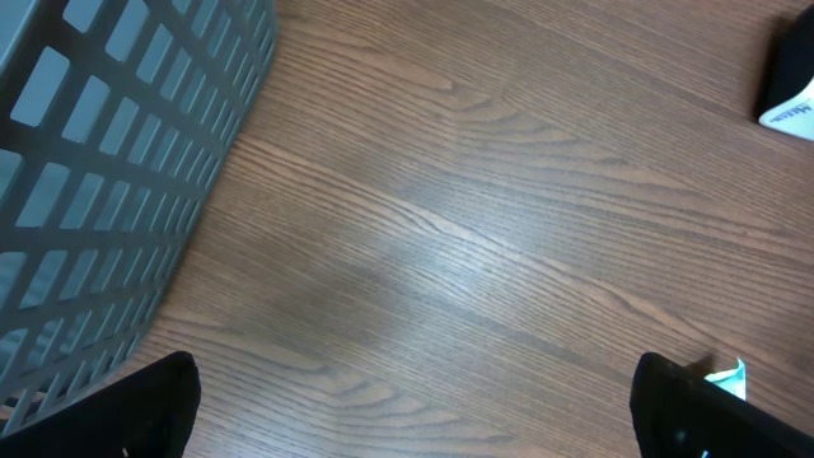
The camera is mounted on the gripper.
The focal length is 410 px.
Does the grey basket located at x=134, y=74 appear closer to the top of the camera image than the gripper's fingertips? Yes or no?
Yes.
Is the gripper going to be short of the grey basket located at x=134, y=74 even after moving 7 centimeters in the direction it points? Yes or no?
Yes.
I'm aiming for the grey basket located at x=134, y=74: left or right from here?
left
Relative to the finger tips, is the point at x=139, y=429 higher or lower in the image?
Lower.
